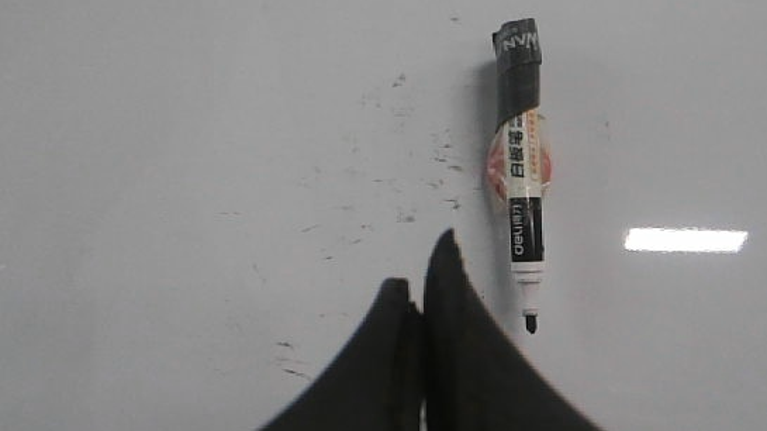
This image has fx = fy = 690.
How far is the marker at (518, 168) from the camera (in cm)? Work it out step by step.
Real size: about 12.5 cm
Edge pixels: (518, 20), (518, 296)
Size in the image = 296 - 20 = 276 px
Distance from the camera = focal length * real size / size in the image = 690 * 12.5 / 276 = 31.2 cm
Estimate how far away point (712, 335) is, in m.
0.312
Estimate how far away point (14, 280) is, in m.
0.328
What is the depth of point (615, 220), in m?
0.323
